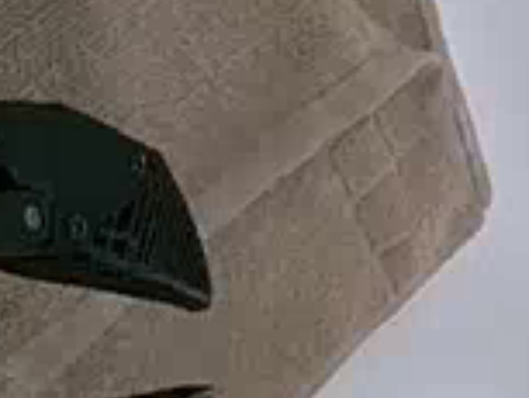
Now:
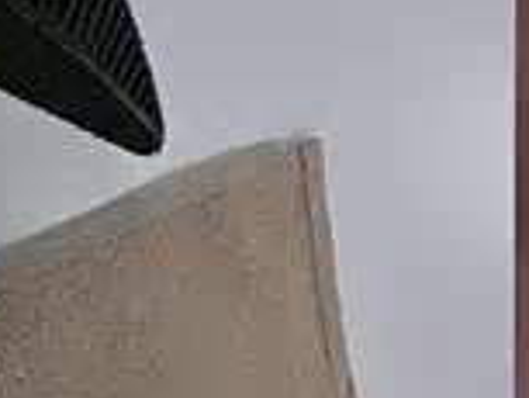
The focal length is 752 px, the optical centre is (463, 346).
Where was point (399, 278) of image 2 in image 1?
out of view
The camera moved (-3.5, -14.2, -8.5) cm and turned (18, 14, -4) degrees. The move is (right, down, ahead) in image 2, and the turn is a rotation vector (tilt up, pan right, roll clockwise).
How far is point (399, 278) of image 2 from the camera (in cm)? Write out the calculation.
Same point in image 1: out of view, so can't triangulate
Depth by eye ≈ 43.9 cm
